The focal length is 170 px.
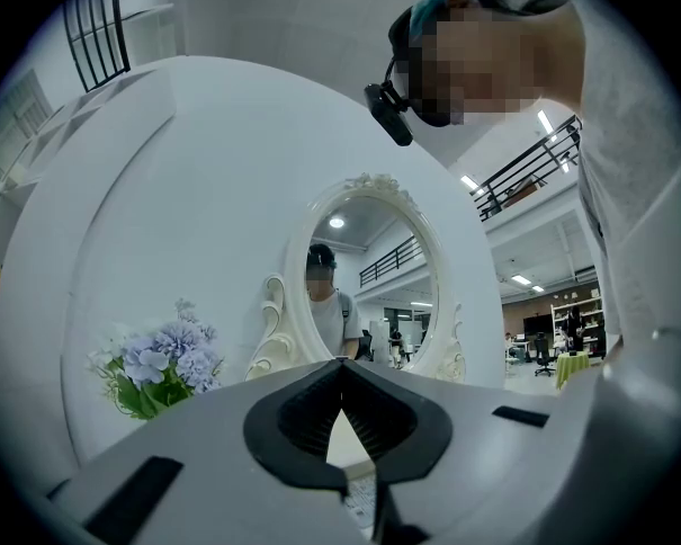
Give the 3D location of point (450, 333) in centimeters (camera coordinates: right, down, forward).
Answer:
(38.4, 21.2, 50.9)

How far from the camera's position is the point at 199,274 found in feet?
1.041

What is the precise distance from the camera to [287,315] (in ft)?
1.138

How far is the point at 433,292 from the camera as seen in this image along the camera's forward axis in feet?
1.819

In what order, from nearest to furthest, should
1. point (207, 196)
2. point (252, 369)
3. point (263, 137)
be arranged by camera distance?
point (252, 369) < point (207, 196) < point (263, 137)

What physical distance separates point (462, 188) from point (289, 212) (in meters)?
1.219

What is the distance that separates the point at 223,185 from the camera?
0.380 metres

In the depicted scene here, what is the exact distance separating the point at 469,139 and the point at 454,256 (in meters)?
4.541

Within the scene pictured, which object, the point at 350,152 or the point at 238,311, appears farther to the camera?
the point at 350,152

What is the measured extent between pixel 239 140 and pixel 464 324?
1085 mm

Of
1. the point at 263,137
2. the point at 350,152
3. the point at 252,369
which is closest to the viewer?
the point at 252,369

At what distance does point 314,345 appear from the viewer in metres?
0.346

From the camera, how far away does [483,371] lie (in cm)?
60.7

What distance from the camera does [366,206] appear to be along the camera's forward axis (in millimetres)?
528

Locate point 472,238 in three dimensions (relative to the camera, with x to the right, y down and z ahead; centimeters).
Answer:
(74.7, -19.9, 81.3)

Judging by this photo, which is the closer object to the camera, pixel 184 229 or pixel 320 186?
pixel 184 229

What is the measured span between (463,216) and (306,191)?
891 mm

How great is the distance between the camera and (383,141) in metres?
0.707

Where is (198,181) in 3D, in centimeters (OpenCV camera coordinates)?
(-39.4, -25.5, 35.7)

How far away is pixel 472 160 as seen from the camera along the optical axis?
10.042 feet

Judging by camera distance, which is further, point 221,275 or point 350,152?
point 350,152

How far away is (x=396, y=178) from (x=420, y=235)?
27.1cm

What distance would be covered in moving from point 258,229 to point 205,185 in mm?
215
